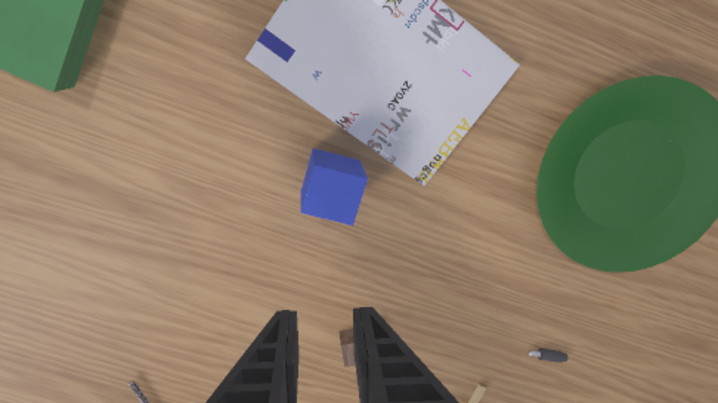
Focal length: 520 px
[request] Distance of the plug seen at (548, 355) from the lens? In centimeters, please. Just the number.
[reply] 48.9
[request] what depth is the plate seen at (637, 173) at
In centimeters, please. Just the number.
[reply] 44.7
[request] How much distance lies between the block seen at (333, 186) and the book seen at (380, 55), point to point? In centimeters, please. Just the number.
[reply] 10.7
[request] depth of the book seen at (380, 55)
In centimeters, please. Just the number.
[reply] 38.7
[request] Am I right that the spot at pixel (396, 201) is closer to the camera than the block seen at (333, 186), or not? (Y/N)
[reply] N
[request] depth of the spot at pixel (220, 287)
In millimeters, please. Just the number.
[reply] 444
